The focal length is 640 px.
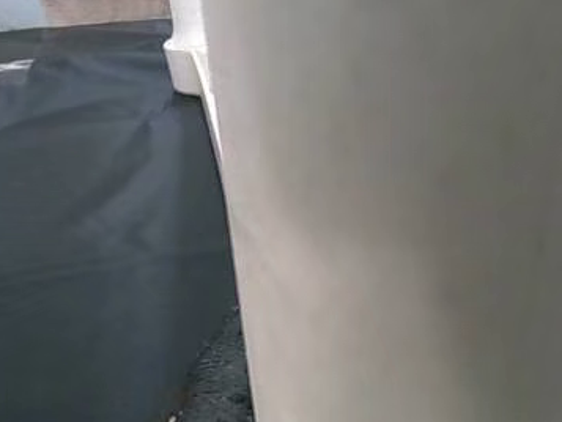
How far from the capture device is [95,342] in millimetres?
274

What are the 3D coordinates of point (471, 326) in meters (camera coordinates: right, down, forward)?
(0.015, 0.009, 0.050)

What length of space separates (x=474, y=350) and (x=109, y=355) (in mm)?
235

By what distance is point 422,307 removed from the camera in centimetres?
5.1

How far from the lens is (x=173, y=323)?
27.9cm

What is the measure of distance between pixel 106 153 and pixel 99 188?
56mm

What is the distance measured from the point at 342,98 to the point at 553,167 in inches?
0.63

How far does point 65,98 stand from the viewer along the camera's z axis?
0.585 metres

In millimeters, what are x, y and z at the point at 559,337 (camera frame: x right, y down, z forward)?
(23, 10, 50)

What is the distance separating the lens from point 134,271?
0.321 meters

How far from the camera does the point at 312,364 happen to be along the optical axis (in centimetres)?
5.3

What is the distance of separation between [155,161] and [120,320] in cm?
17.6

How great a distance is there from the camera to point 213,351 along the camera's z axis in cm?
7.5

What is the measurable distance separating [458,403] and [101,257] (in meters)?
0.304

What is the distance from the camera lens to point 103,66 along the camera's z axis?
66.8cm

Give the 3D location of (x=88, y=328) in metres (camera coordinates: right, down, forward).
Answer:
(-0.081, 0.050, 0.282)

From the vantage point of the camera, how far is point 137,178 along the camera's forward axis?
422 mm

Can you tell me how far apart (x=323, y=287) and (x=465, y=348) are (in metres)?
0.013
